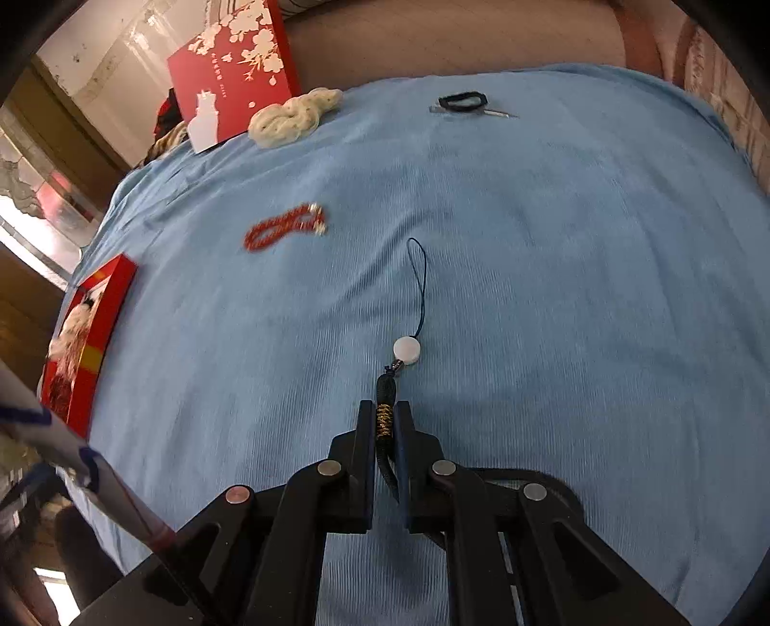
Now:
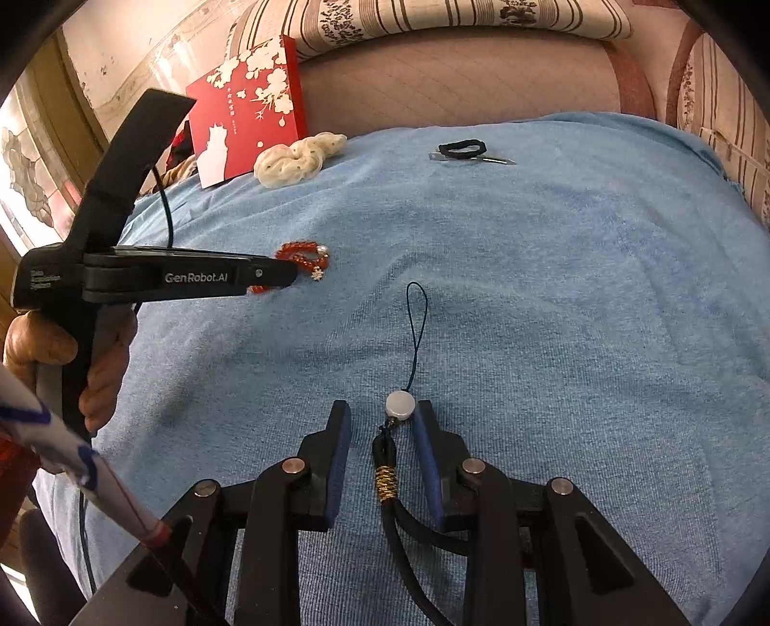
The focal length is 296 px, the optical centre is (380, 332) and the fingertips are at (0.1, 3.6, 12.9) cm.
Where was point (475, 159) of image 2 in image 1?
[476, 112]
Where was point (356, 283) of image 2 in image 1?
[363, 243]
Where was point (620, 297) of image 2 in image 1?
[622, 263]
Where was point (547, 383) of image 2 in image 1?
[550, 344]
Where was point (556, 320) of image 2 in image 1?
[560, 281]
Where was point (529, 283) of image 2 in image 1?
[534, 242]
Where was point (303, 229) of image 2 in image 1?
[306, 191]
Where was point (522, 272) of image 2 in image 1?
[527, 231]
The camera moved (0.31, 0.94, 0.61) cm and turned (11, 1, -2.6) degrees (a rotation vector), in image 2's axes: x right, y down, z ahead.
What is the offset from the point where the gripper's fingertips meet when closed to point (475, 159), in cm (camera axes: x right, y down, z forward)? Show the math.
Same point in image 1: (476, 112)
Lens distortion: too large to triangulate
Depth by eye ≈ 24.4 cm
Right of the camera ≈ 9.4 cm
Down from the camera ≈ -16.9 cm
Offset = (right, down, depth) − fingertips = (9.4, -16.9, 24.4) − (0.1, 3.6, 12.9) = (9.3, -20.5, 11.5) cm
Between the fingers? no
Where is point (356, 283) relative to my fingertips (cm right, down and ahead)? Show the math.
Same point in image 1: (363, 243)
Lens distortion: too large to triangulate
Depth by eye ≈ 17.6 cm
Right of the camera = (x − centre x) × depth / focal length = (356 − 380) × 17.6 / 296 = -1.4 cm
Down from the camera = (y − centre y) × depth / focal length = (283 − 332) × 17.6 / 296 = -2.9 cm
Offset = (right, down, depth) − fingertips = (-1.4, -2.9, 17.6) − (0.1, 3.6, 12.9) = (-1.5, -6.5, 4.7) cm
Between the fingers? no
